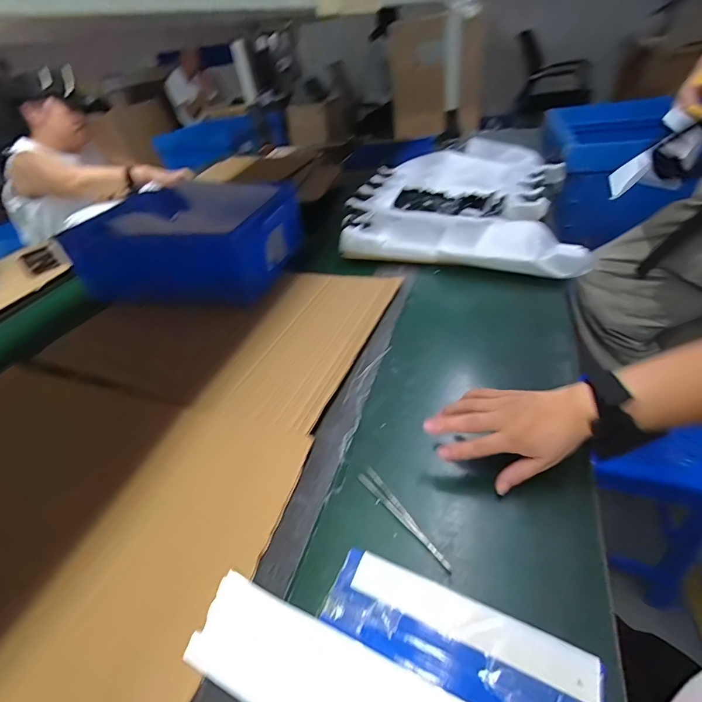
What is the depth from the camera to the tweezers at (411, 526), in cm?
37.8
